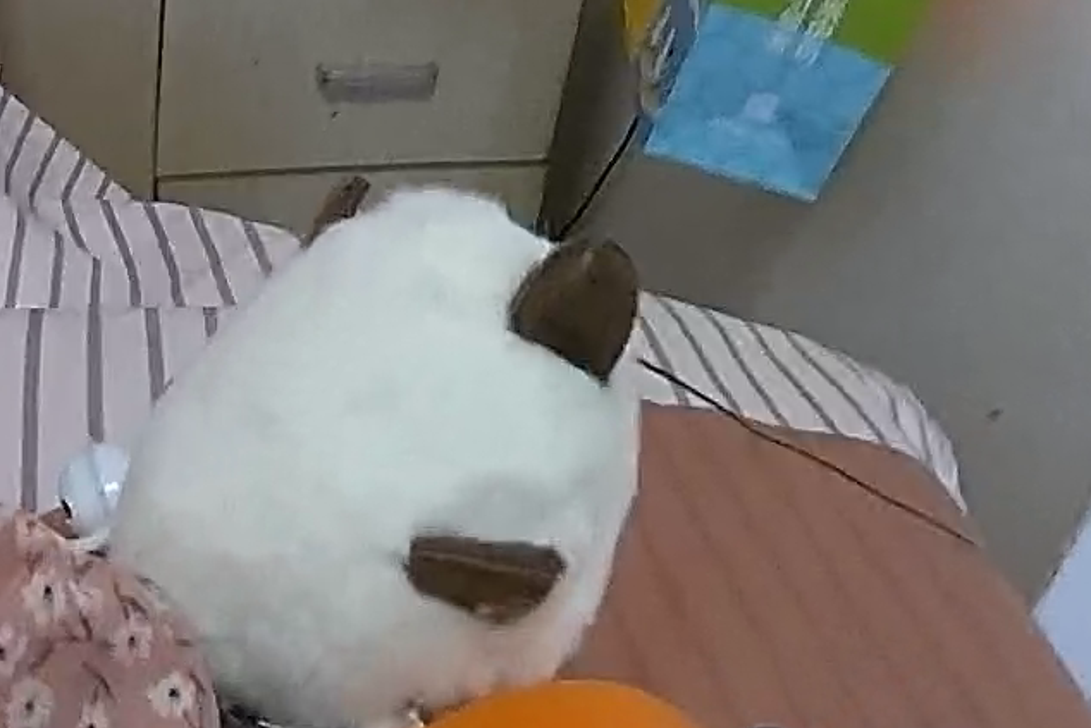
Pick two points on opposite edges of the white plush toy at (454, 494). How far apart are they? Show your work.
Physical span: about 6.5 cm
Endpoints: (171, 385), (614, 556)
Span in pixels = sqrt((614 - 171)^2 + (556 - 385)^2) = 475 px
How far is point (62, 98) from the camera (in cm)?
91.7
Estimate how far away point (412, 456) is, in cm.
15.9
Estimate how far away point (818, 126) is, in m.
0.63
